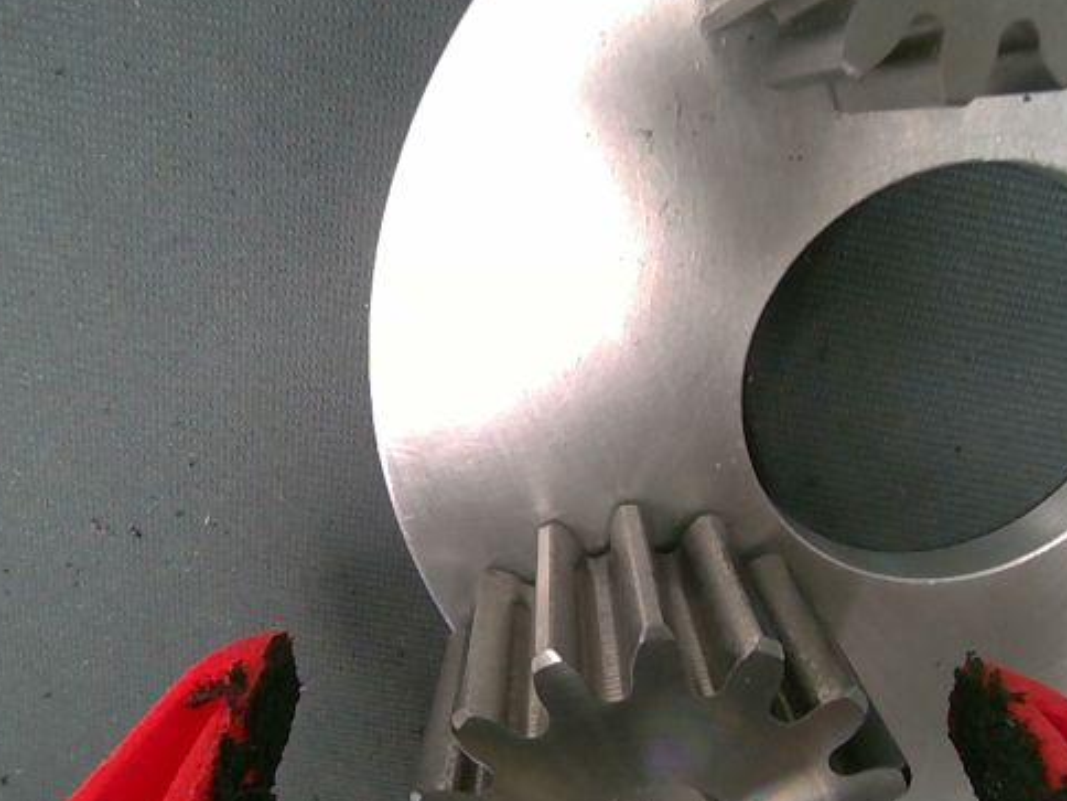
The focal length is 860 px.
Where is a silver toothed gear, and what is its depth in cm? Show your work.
Pixel: (660, 784)
Edge pixels: (426, 749), (896, 749)
Apparent span = 896 − 426 = 470 px
True span ≈ 4.6 cm
Depth = focal length × true span ÷ apparent span = 860 × 4.6 ÷ 470 = 8.4 cm
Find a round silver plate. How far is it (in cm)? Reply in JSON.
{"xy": [607, 197], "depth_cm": 9.0}
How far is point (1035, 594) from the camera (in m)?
0.11
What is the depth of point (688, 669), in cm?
8.1
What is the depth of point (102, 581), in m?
0.12
